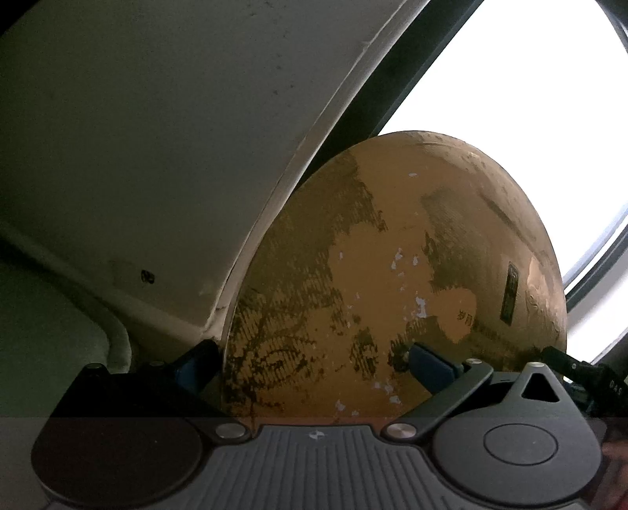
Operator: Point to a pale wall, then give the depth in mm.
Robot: (137, 157), 166 millimetres
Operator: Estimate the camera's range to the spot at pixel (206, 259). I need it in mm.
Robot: Roughly 207 millimetres
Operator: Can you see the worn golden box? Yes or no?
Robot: Yes
